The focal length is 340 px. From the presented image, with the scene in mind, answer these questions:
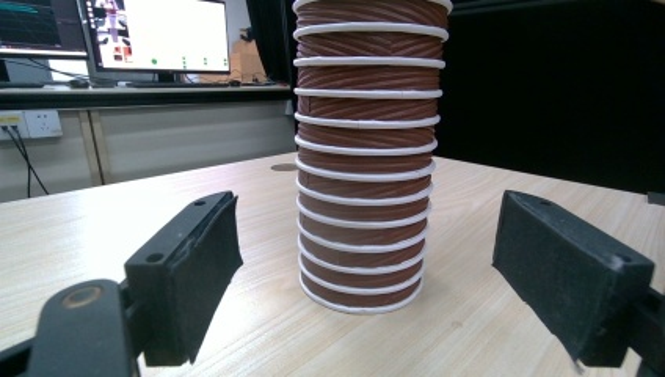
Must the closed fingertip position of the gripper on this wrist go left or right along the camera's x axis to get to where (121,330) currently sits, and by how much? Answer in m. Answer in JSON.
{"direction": "left", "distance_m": 0.040}

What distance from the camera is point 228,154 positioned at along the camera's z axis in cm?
158.0

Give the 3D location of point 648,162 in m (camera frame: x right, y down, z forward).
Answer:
(0.574, -0.048, 0.615)

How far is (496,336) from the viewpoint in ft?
0.620

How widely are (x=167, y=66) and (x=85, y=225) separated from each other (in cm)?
150.5

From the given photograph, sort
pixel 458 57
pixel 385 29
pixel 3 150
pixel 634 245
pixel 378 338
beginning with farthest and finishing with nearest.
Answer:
pixel 3 150, pixel 458 57, pixel 634 245, pixel 378 338, pixel 385 29

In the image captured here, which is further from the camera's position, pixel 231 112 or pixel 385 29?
pixel 231 112

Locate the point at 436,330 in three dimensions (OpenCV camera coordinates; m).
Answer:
(0.059, 0.081, 0.193)

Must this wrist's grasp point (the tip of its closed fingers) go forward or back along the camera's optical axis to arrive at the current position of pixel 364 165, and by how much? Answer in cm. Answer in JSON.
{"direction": "forward", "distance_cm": 6.7}

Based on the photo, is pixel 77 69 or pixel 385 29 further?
pixel 77 69

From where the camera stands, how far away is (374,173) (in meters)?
0.181

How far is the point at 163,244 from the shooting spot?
6.4cm

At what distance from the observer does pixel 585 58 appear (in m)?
0.653

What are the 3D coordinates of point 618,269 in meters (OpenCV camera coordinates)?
(0.052, 0.014, 0.061)

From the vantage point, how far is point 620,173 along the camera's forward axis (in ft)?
2.110

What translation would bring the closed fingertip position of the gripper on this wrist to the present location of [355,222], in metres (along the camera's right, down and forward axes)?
(0.003, 0.011, 0.075)

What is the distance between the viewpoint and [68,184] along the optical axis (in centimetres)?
120.5

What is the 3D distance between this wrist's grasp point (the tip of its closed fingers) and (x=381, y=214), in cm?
7.7

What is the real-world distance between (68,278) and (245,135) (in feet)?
4.685

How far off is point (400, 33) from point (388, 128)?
0.045m

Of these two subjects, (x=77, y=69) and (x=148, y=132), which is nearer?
(x=148, y=132)

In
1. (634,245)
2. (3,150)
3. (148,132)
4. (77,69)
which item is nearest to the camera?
(634,245)

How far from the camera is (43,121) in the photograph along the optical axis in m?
1.096

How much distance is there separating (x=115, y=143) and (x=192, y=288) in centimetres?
145.4

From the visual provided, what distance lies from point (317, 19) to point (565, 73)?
712 mm

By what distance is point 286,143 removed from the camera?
5.826 feet

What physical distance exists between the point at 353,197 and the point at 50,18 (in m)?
1.720
